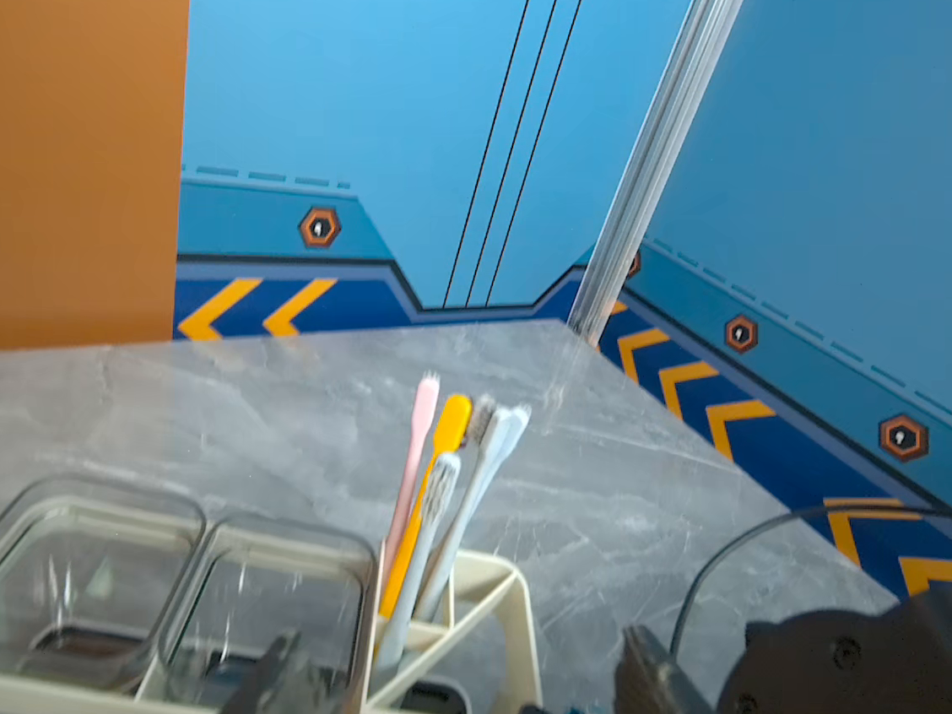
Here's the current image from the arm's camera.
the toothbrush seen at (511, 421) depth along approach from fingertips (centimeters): 14
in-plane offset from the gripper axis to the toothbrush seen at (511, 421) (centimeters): right: 2, down: 6
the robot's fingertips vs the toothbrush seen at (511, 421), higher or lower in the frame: lower
